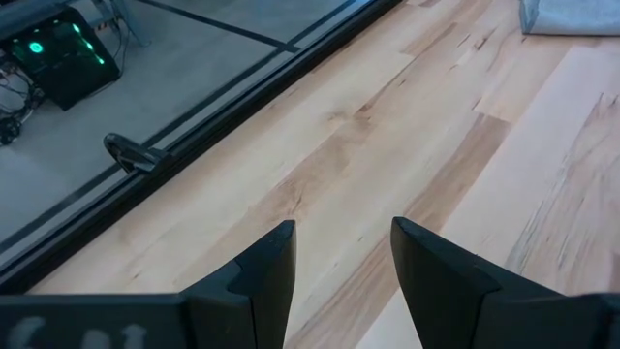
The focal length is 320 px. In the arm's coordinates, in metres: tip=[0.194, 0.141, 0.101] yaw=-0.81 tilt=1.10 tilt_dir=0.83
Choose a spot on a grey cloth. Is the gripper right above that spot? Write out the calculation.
Grey cloth: pixel (554, 17)
Spot straight below the gripper: (356, 333)
Gap right in the picture ≈ 0.251 m
Gap up in the picture ≈ 0.306 m
Picture right, in the arm's axes = (cos(yaw), sin(yaw)) = (cos(-0.81), sin(-0.81)) = (0.689, -0.724)
Picture up, in the arm's axes = (-sin(yaw), cos(yaw)) = (0.724, 0.689)
Move = gap right × picture right + gap up × picture up = 0.251 × (0.689, -0.724) + 0.306 × (0.724, 0.689) = (0.394, 0.029) m
New position = tip + move = (0.194, 0.141) + (0.394, 0.029) = (0.588, 0.170) m
Length of the move = √(0.394² + 0.029²) = 0.395 m
Lined up (within 0.02 m)? 0.395 ≥ 0.02, so no
